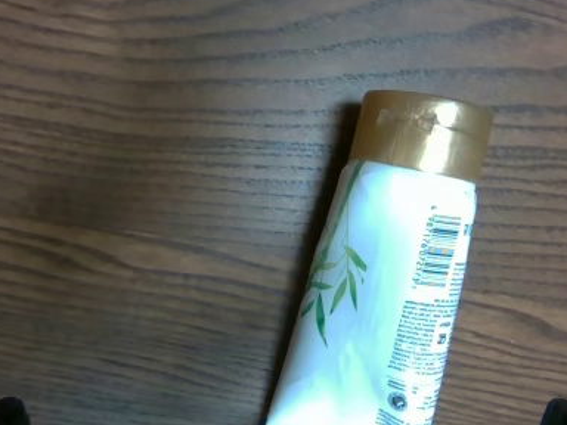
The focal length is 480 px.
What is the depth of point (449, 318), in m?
0.179
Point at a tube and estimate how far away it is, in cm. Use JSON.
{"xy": [349, 424], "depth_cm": 19.2}
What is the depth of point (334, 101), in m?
0.201
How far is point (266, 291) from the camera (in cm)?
21.2
